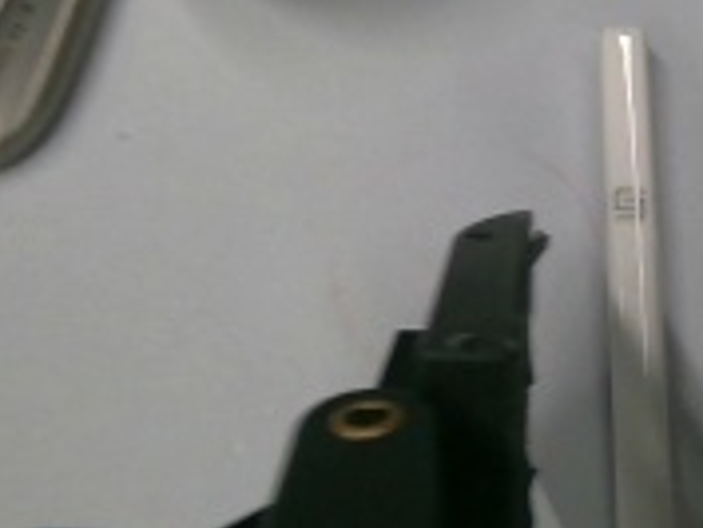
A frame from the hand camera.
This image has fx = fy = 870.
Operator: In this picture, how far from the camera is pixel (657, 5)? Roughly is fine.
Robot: 0.14m
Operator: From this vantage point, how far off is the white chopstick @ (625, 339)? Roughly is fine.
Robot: 0.11m
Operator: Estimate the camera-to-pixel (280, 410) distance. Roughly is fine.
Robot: 0.12m
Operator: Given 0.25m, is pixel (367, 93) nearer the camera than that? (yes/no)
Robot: Yes
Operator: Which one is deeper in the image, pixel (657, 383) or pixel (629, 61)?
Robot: Pixel (629, 61)
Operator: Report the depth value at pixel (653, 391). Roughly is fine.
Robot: 0.11m
